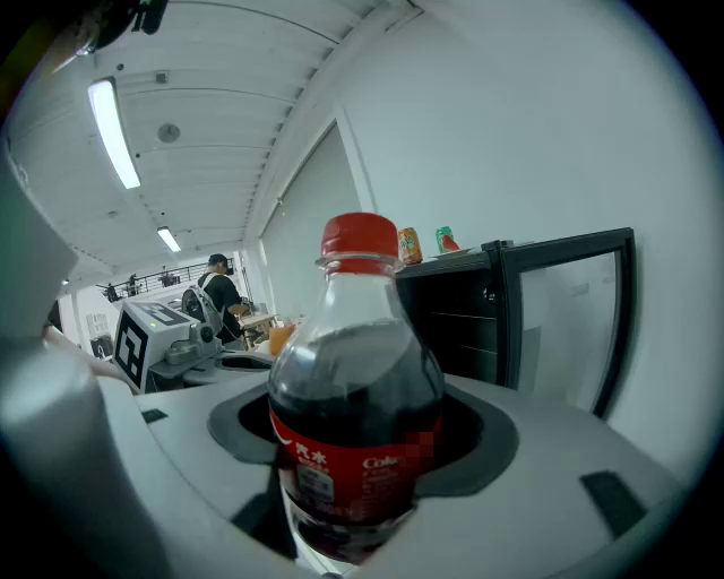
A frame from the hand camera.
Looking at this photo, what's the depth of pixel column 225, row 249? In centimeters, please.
351.4 centimeters or so.
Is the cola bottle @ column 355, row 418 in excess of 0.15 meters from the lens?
no
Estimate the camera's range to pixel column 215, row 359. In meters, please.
The camera is 0.133 meters from pixel column 215, row 359.
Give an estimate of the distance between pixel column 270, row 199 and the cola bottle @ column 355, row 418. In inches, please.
120.1 inches or so.
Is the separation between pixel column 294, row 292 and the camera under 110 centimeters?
no
